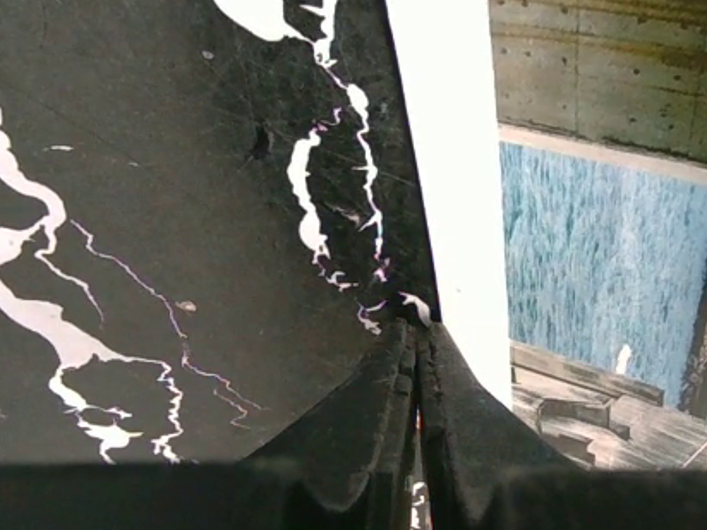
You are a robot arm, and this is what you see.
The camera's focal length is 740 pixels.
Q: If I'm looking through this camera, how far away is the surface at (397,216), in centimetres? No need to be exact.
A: 13 cm
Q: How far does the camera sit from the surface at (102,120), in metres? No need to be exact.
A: 0.11 m
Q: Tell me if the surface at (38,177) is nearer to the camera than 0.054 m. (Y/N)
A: N
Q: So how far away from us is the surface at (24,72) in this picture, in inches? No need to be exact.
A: 4 in
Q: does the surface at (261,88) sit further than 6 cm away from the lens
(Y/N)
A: Y
